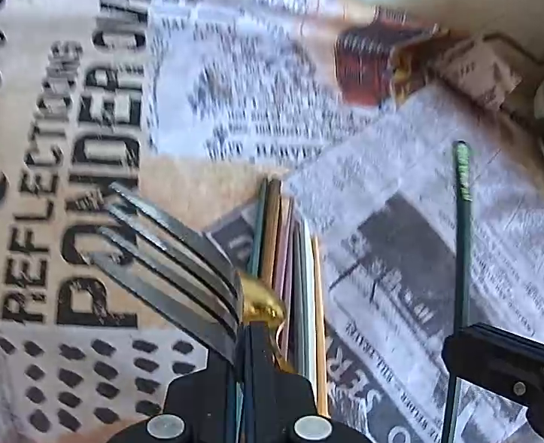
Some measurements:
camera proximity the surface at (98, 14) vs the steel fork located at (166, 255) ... steel fork located at (166, 255)
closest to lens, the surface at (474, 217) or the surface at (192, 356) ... surface at (192, 356)
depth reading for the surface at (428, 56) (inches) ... 16.8
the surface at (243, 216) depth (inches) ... 10.8
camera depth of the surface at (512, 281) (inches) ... 12.5
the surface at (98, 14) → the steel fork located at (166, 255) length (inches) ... 11.4
